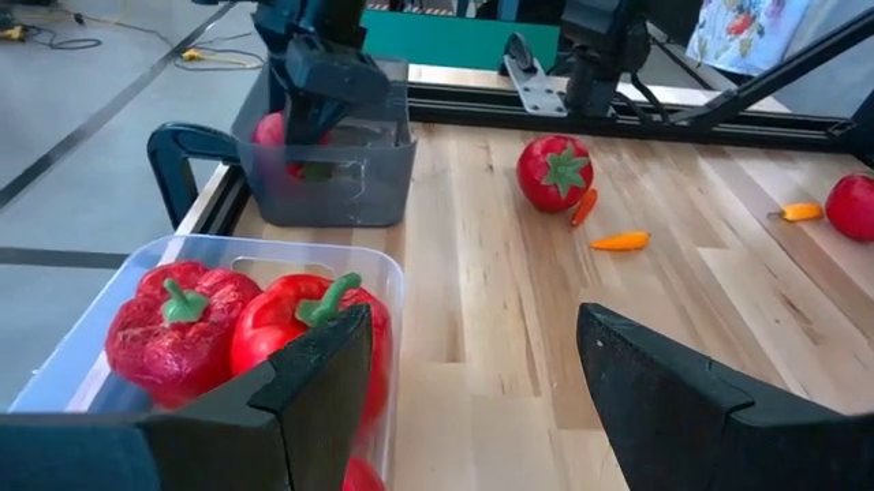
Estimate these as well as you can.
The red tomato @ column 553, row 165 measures 6.3 centimetres across.
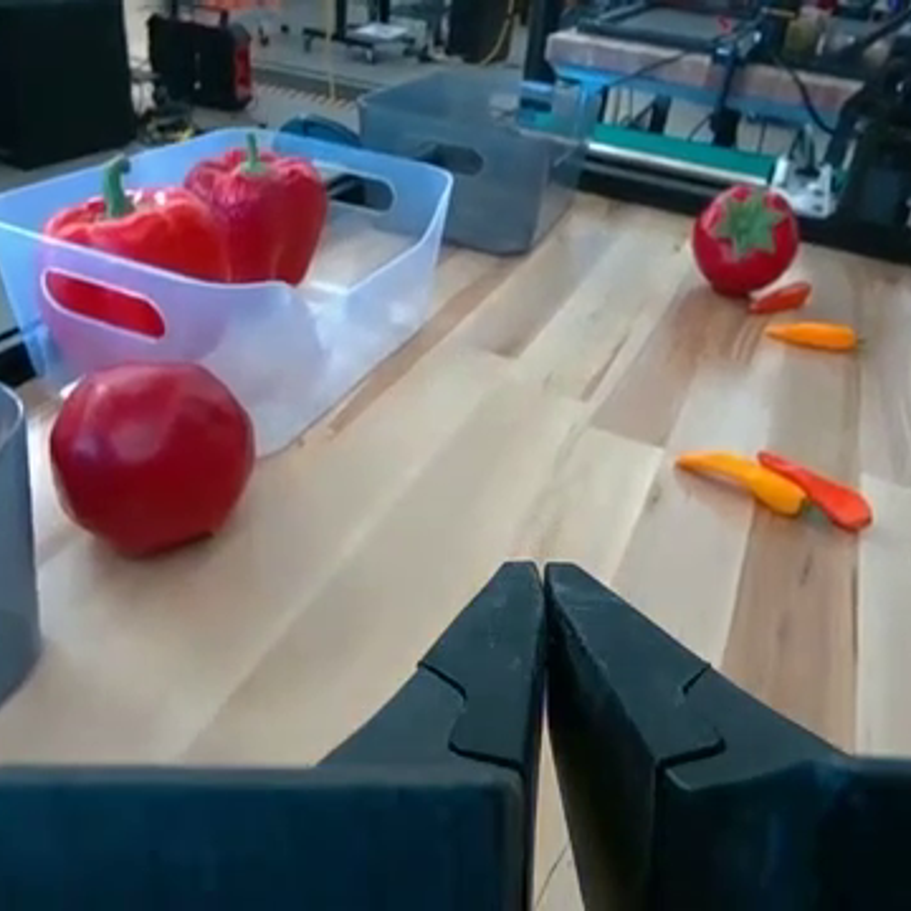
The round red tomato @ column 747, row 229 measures 6.5 centimetres across.
